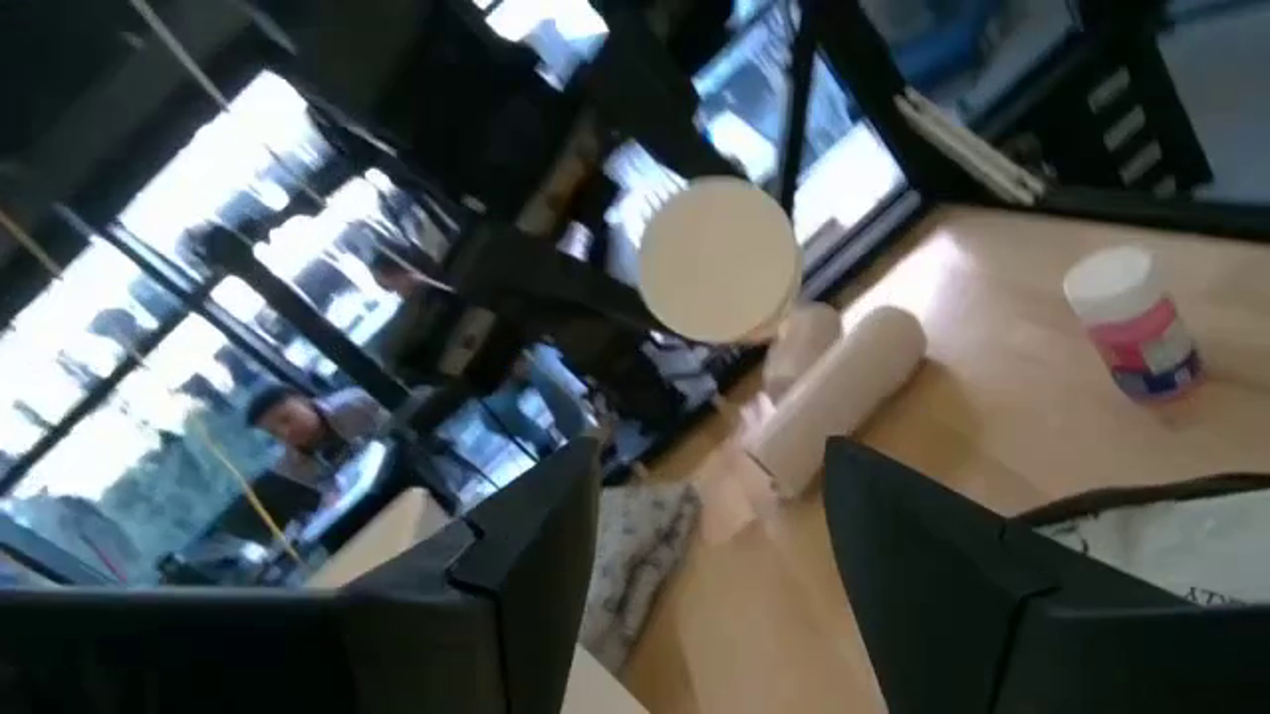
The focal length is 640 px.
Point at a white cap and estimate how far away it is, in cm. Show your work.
Location: (1114, 288)
Edge pixels: (1099, 251), (1124, 320)
Size in the image = √((1124 − 1099)² + (320 − 251)²) = 73 px
True size ≈ 3.8 cm
Distance from the camera = focal length × true size / size in the image = 640 × 3.8 / 73 = 33.3 cm
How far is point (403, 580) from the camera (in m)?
0.062
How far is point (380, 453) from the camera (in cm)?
202.7
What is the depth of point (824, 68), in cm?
57.9
